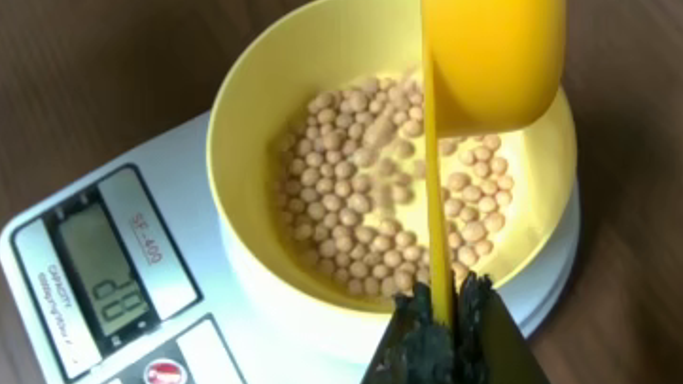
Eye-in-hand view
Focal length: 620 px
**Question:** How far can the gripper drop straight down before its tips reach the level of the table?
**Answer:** 16.3 cm.

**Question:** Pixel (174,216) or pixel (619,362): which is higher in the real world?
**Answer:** Pixel (174,216).

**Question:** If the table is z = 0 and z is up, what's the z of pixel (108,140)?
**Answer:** 0.0 cm.

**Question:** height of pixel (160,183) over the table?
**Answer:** 2.2 cm.

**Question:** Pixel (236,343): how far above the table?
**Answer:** 2.2 cm.

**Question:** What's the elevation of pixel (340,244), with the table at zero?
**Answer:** 4.8 cm.

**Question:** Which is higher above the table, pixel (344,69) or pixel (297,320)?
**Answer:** Pixel (344,69).

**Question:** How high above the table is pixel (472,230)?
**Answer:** 4.8 cm.

